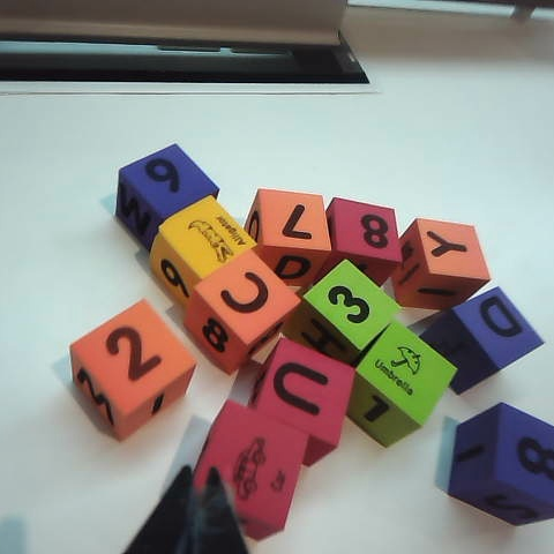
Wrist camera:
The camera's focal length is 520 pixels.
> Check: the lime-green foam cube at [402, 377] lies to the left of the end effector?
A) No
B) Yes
A
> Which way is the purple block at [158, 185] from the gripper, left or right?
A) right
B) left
B
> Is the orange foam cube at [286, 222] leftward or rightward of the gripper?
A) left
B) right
B
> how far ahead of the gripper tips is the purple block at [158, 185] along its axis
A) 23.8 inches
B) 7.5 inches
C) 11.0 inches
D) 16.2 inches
C
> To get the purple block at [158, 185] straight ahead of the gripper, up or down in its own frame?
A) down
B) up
A
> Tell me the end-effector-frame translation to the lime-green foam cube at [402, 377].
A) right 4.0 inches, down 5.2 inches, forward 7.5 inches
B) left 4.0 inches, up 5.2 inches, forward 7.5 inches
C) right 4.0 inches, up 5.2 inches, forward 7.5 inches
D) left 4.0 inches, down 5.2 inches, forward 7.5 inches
A
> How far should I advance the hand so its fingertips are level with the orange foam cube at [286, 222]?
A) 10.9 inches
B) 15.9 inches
A
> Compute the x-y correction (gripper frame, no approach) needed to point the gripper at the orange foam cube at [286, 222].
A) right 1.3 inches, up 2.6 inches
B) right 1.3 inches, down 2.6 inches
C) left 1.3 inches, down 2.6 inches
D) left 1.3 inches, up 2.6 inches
B
